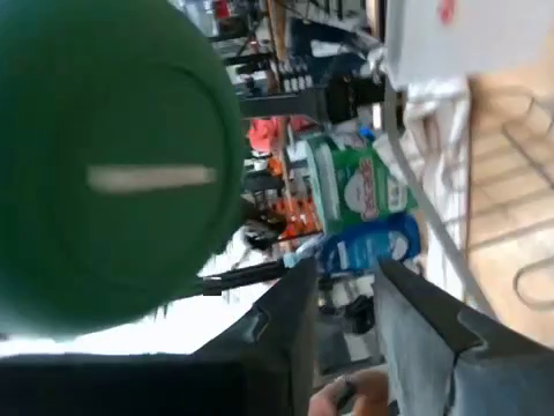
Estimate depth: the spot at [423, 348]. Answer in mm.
71
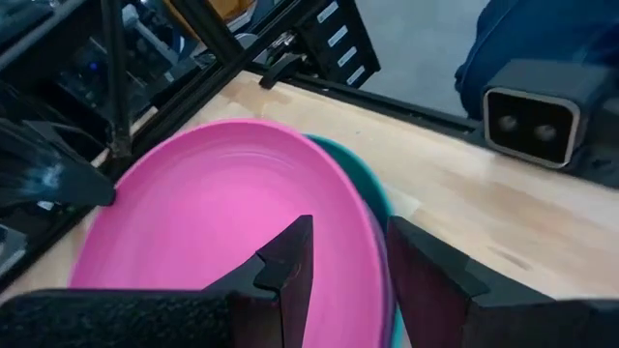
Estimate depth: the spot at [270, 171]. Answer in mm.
211
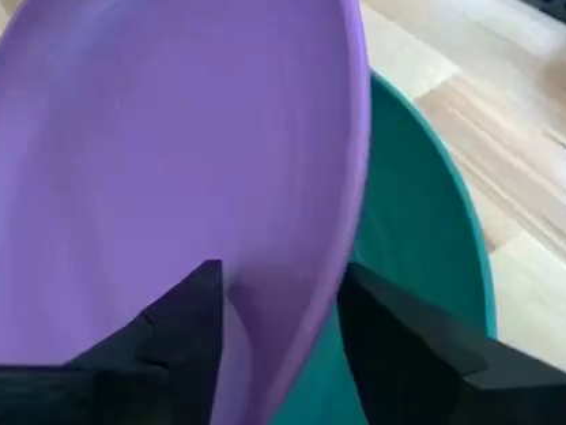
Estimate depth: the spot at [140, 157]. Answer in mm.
152
